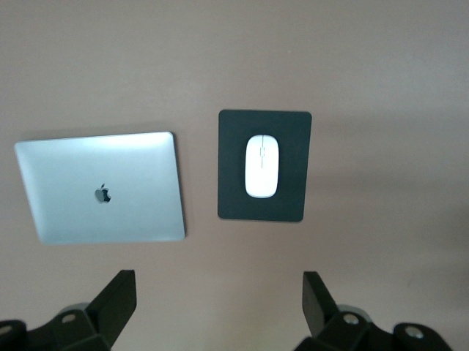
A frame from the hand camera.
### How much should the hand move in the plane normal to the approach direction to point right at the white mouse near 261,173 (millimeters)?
53 mm to the right / 41 mm up

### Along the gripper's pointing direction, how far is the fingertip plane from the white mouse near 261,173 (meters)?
0.35 m

